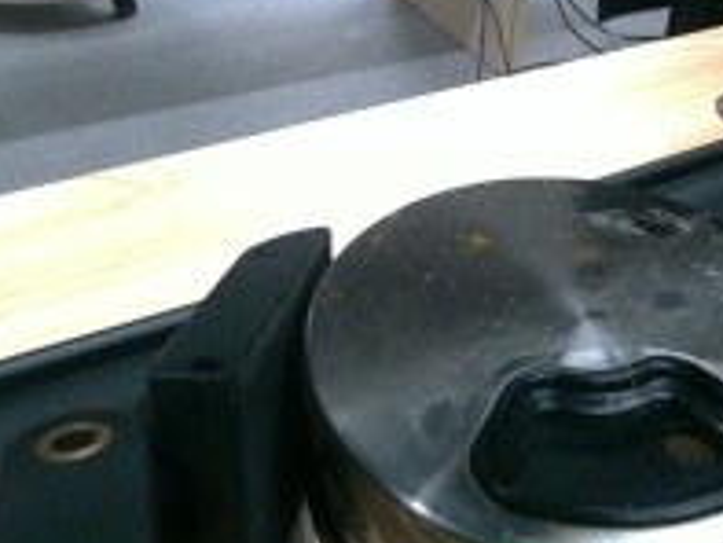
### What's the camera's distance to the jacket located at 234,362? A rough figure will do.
This photo doesn't show any jacket.

### Depth estimate for point 497,343, please. A rough figure will do.
About 3 inches.

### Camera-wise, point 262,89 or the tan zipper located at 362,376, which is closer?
This image doesn't seem to have a tan zipper in it.

### Is the steel lid located at 585,387 farther from the camera than point 640,108, or is it the other way around?
Point 640,108.

### what is distance of point 383,67 to the camera
A rough figure will do.
About 72 inches.

